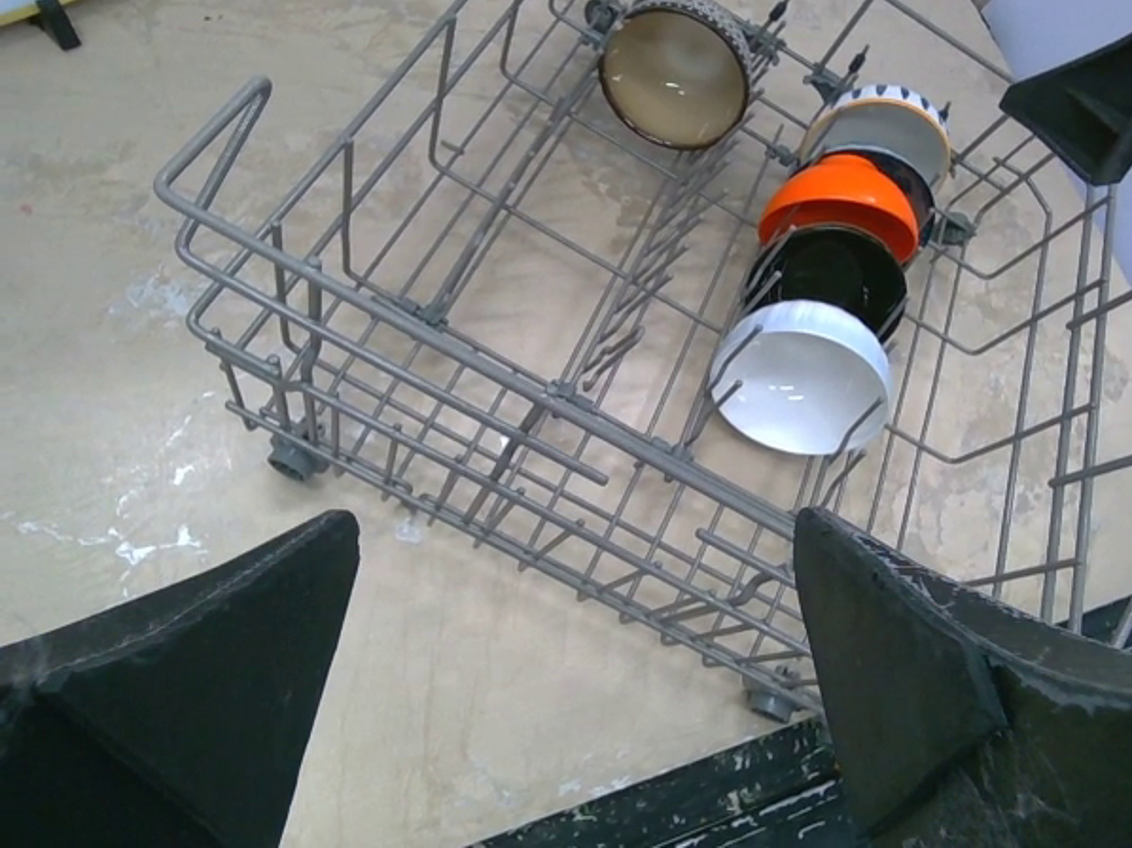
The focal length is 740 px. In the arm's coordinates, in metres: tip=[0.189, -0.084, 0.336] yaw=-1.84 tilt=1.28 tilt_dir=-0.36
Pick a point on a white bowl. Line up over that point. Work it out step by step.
White bowl: at (814, 370)
Where the gripper would land: (437, 664)
Error right in the image ~ 0.219 m
Error up in the image ~ 0.181 m
Image right, in the arm's axes = (cos(yaw), sin(yaw)) = (cos(-1.84), sin(-1.84)) = (-0.266, -0.964)
Image up, in the arm's axes = (-sin(yaw), cos(yaw)) = (0.964, -0.266)
Move = error right * image right + error up * image up = 0.219 * (-0.266, -0.964) + 0.181 * (0.964, -0.266) = (0.116, -0.259) m
Goal = tip + move = (0.189, -0.084) + (0.116, -0.259) = (0.305, -0.343) m
Length of the move = sqrt(0.116**2 + (-0.259)**2) = 0.284 m
Lined up to begin with (within 0.02 m)? 0.284 >= 0.02, so no
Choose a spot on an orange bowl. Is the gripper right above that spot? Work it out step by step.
Orange bowl: at (843, 190)
Where the gripper would land: (437, 664)
Error right in the image ~ 0.225 m
Error up in the image ~ 0.292 m
Image right, in the arm's axes = (cos(yaw), sin(yaw)) = (cos(-1.84), sin(-1.84)) = (-0.266, -0.964)
Image up, in the arm's axes = (-sin(yaw), cos(yaw)) = (0.964, -0.266)
Move = error right * image right + error up * image up = 0.225 * (-0.266, -0.964) + 0.292 * (0.964, -0.266) = (0.222, -0.295) m
Goal = tip + move = (0.189, -0.084) + (0.222, -0.295) = (0.411, -0.379) m
Length of the move = sqrt(0.222**2 + (-0.295)**2) = 0.369 m
Lined up (within 0.02 m)? 0.369 >= 0.02, so no
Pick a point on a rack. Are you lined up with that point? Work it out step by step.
Rack: at (474, 318)
Where the gripper would land: (437, 664)
Error right in the image ~ 0.003 m
Error up in the image ~ 0.231 m
Image right, in the arm's axes = (cos(yaw), sin(yaw)) = (cos(-1.84), sin(-1.84)) = (-0.266, -0.964)
Image up, in the arm's axes = (-sin(yaw), cos(yaw)) = (0.964, -0.266)
Move = error right * image right + error up * image up = 0.003 * (-0.266, -0.964) + 0.231 * (0.964, -0.266) = (0.222, -0.064) m
Goal = tip + move = (0.189, -0.084) + (0.222, -0.064) = (0.411, -0.148) m
Length of the move = sqrt(0.222**2 + (-0.064)**2) = 0.231 m
Lined up (within 0.02 m)? 0.231 >= 0.02, so no
